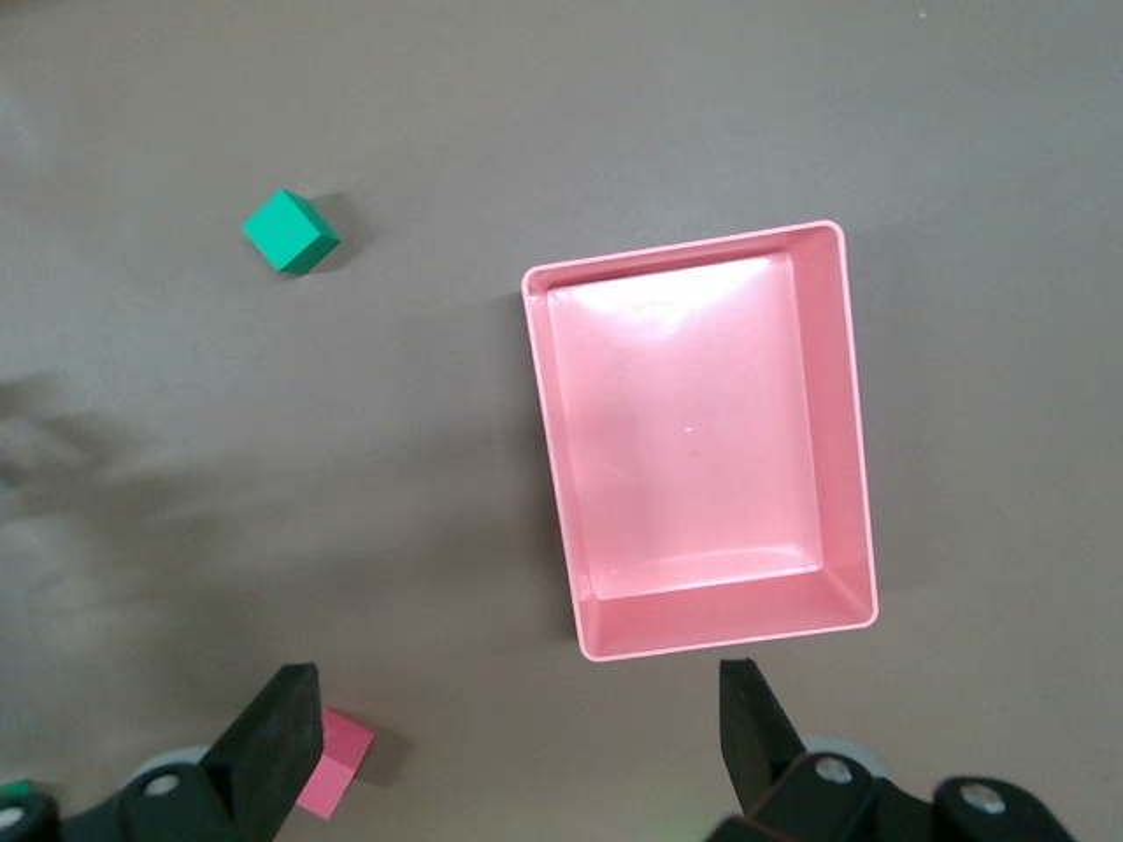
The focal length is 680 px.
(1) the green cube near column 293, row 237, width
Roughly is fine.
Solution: 6cm
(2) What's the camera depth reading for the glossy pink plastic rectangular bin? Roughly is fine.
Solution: 61cm
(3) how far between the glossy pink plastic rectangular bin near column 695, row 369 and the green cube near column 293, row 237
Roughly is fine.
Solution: 36cm
